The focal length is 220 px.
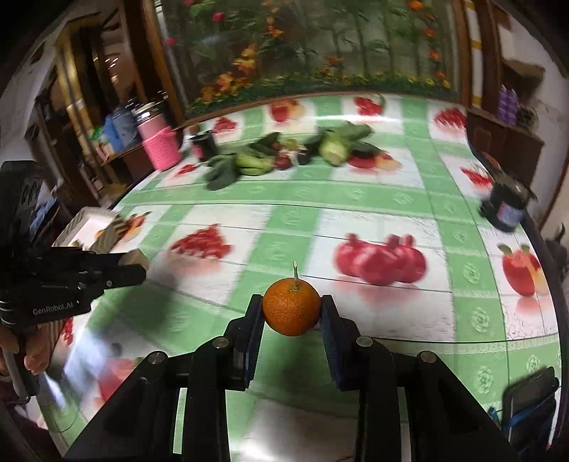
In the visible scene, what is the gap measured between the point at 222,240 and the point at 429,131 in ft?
1.486

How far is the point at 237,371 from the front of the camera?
0.065 meters

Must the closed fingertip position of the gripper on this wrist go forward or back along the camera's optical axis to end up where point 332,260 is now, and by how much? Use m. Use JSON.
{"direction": "forward", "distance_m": 0.068}

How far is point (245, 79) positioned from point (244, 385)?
1.391 m

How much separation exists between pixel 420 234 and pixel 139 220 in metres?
0.424

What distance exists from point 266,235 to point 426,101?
439 millimetres

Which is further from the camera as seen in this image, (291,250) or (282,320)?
(291,250)

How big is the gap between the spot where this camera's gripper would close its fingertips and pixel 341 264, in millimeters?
79

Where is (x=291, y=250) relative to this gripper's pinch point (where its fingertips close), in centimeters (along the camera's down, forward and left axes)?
(-3.1, 8.4, 0.0)

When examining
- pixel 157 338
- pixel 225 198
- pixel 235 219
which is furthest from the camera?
pixel 225 198

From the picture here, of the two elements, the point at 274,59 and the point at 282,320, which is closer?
the point at 282,320

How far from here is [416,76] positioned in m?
0.767

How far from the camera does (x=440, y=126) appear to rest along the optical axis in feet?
1.111

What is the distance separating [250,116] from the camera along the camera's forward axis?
1.591 feet

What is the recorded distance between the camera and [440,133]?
34.1 cm

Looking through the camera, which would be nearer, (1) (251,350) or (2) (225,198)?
(1) (251,350)

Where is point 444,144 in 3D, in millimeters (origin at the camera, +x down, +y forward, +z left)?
(-204, 331, -315)

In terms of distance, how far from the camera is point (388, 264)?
18.1 cm

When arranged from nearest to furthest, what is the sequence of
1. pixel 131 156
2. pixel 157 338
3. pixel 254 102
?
pixel 157 338, pixel 254 102, pixel 131 156

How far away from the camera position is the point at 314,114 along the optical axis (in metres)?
0.435

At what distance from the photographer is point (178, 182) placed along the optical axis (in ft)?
1.287

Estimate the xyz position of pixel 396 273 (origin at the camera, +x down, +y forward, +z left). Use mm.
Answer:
(25, 174, -92)

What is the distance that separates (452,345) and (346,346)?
0.117 meters

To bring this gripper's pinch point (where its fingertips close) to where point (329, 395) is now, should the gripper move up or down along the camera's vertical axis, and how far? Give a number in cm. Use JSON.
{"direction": "down", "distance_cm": 6.2}

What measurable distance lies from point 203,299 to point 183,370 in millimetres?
134

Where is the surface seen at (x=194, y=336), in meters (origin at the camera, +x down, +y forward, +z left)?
(0.078, 0.163, 0.082)

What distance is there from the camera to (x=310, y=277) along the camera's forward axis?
0.188m
